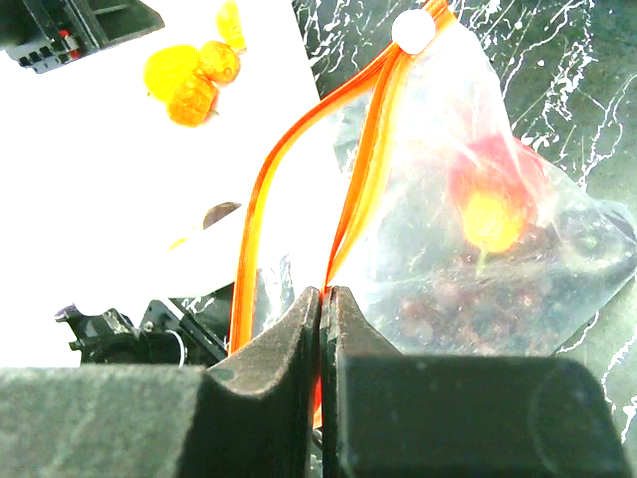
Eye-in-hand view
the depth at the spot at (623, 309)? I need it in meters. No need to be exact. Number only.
0.30
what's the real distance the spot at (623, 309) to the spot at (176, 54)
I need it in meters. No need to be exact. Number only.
0.63
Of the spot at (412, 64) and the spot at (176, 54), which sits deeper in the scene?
spot at (176, 54)
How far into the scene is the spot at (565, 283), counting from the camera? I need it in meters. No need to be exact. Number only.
0.31
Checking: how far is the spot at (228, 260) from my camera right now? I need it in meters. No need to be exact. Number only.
0.44
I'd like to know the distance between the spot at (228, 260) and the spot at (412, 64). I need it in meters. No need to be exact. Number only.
0.32
